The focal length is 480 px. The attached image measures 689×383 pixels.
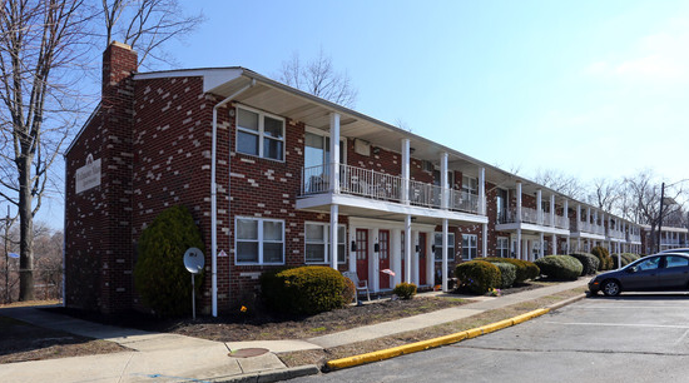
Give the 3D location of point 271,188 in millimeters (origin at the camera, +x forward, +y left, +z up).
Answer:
(12821, 1940, 80)

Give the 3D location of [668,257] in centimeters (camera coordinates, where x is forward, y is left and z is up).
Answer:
(1575, -1089, -221)

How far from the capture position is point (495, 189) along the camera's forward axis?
25990 millimetres

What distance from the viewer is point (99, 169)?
14.3 m

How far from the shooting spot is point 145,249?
11216mm

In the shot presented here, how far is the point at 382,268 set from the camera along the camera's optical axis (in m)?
17.0

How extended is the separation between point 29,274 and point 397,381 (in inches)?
813

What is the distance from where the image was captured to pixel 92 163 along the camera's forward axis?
14900 mm

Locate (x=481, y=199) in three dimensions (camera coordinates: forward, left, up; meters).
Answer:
(20.34, -5.87, -0.35)

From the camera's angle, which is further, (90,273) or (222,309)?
(90,273)

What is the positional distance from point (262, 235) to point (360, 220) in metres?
4.17

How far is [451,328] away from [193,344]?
16.3ft

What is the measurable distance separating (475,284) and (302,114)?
8477 millimetres

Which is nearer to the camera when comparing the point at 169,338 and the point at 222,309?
the point at 169,338

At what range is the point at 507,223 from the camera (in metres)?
25.4

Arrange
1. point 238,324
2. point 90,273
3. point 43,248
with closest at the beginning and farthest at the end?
point 238,324, point 90,273, point 43,248

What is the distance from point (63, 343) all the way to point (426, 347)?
662cm

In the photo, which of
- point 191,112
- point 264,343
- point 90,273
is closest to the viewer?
point 264,343

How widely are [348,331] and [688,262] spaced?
41.5 feet

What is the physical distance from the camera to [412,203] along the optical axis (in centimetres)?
1690

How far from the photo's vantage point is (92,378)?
6.36 m

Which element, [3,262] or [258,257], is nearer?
[258,257]

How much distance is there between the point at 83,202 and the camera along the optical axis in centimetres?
1564
